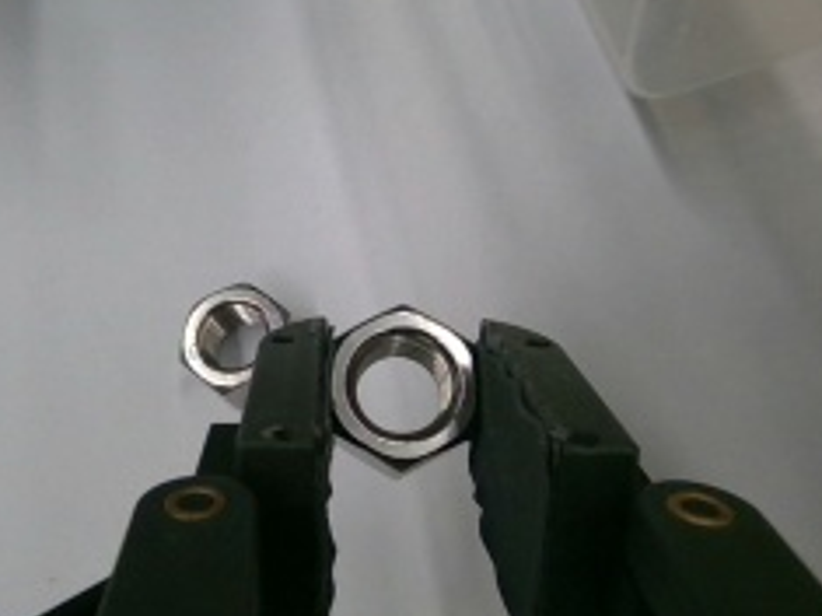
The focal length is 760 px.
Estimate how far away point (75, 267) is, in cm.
17.9
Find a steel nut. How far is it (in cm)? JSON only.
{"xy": [239, 309], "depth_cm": 15.8}
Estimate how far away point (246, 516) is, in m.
0.067
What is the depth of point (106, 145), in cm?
19.1
